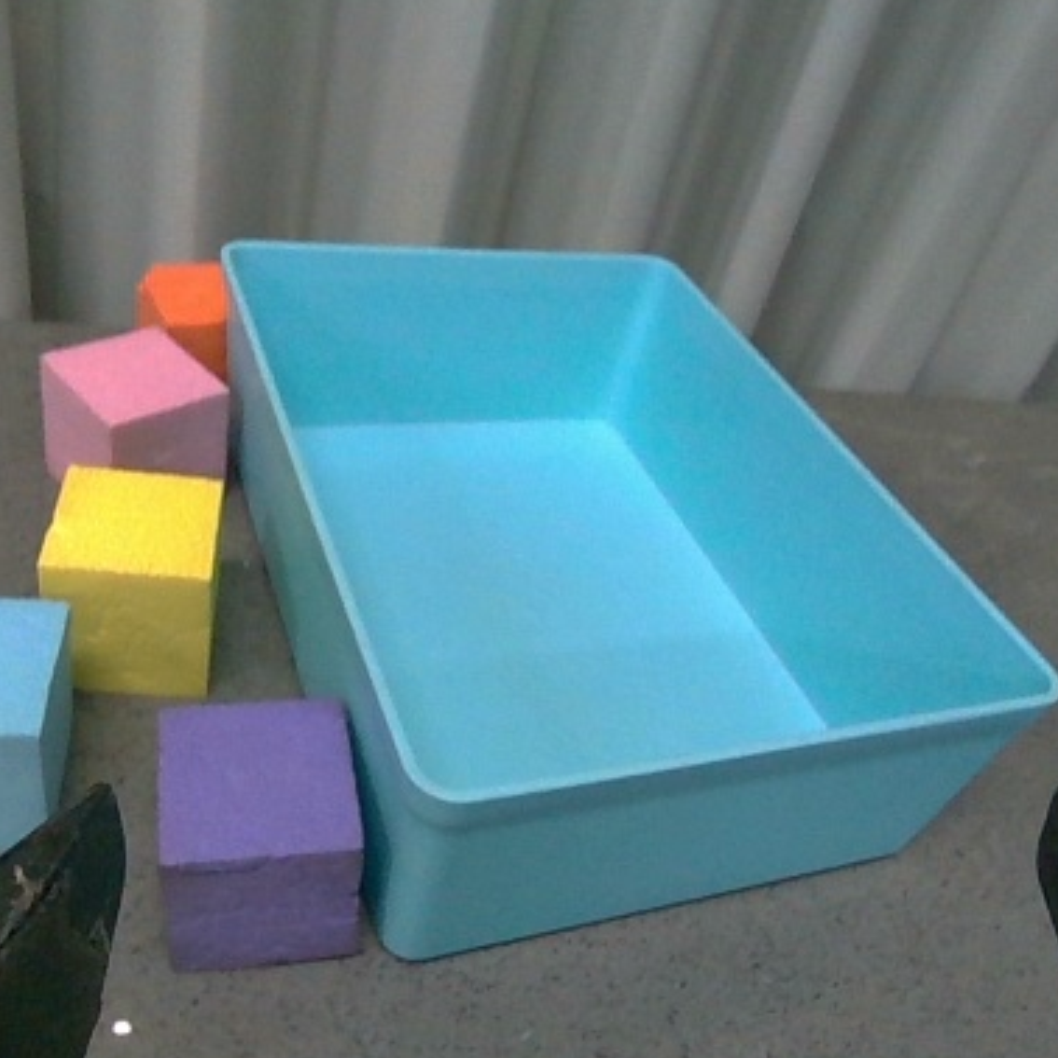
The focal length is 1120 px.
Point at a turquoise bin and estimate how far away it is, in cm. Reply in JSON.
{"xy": [639, 642], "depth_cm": 50.0}
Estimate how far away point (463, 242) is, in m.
0.674
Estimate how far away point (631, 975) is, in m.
0.370
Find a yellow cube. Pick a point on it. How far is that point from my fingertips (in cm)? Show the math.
Where the fingertips would meet: pixel (556, 816), depth: about 10.0 cm
Yellow cube: pixel (127, 552), depth: about 38.8 cm
Forward = object depth - fingertip depth = 38.8 - 10.0 = 28.8 cm
Right of the fingertips: about -12.7 cm
Down from the fingertips: about -2.7 cm
Distance = sqrt(forward^2 + right^2 + down^2) = sqrt(28.8^2 + (-12.7)^2 + (-2.7)^2) = 31.6 cm
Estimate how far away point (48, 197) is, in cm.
61.7
